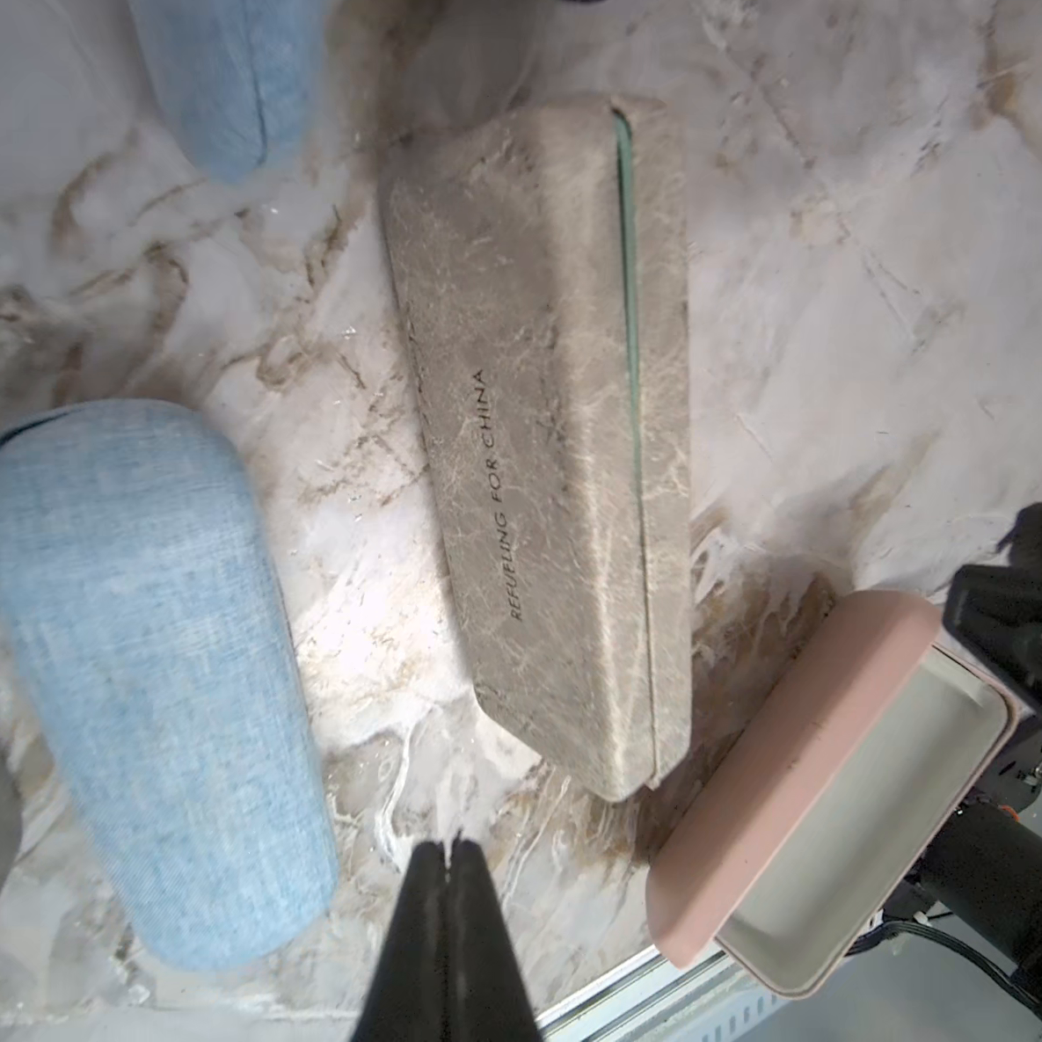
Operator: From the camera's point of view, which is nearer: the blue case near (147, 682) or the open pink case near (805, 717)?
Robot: blue case
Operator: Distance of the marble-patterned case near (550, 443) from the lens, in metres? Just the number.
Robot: 0.130
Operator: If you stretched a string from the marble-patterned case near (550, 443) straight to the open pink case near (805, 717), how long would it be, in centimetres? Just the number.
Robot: 17.2
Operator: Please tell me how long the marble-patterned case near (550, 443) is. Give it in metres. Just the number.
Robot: 0.156
